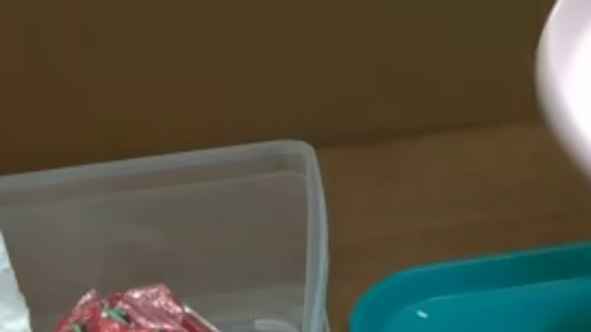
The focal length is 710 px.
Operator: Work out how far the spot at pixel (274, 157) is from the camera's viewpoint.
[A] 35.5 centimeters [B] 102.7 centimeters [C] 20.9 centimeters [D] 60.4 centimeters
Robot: [A]
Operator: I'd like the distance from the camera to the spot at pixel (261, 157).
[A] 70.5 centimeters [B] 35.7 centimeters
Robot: [B]
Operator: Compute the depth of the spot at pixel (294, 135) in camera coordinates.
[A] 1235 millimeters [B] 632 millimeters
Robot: [B]
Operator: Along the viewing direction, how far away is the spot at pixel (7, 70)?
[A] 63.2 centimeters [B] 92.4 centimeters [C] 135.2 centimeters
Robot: [A]
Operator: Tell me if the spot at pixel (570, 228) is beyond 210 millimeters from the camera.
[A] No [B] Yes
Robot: [B]
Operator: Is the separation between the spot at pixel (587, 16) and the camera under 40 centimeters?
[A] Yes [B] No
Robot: [A]
